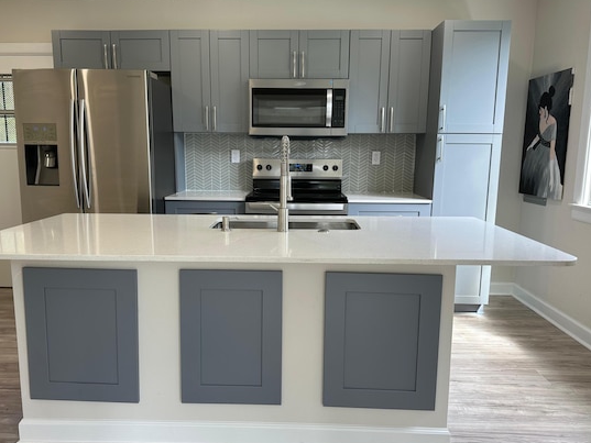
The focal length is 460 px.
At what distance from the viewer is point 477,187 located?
11.7 ft

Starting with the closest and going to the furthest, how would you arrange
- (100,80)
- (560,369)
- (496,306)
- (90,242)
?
(90,242) < (560,369) < (100,80) < (496,306)

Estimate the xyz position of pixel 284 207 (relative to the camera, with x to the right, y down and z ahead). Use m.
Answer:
(-0.05, -0.06, 2.01)

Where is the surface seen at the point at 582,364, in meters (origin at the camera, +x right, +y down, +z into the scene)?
(1.70, 0.85, 2.80)

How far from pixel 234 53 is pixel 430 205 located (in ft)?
6.30

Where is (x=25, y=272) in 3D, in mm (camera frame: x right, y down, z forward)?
(-1079, 203, 1820)

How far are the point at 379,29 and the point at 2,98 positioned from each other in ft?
10.7

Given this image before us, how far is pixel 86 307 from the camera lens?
183 centimetres

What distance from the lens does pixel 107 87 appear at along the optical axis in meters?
3.22

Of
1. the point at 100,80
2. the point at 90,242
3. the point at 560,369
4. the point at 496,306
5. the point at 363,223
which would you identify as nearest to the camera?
the point at 90,242

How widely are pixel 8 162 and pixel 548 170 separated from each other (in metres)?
4.47

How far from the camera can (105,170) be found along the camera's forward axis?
329cm

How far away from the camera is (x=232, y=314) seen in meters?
1.84

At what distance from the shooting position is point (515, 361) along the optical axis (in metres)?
2.84

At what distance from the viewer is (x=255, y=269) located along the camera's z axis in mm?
1824

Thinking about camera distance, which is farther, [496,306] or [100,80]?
[496,306]

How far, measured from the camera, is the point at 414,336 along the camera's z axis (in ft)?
6.05

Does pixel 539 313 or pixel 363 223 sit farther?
pixel 539 313

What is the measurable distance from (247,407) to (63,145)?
2394mm

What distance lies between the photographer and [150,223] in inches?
88.1

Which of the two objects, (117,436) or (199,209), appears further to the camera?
(199,209)

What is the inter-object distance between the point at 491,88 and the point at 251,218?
2204mm

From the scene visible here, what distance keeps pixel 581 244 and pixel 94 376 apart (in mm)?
3106
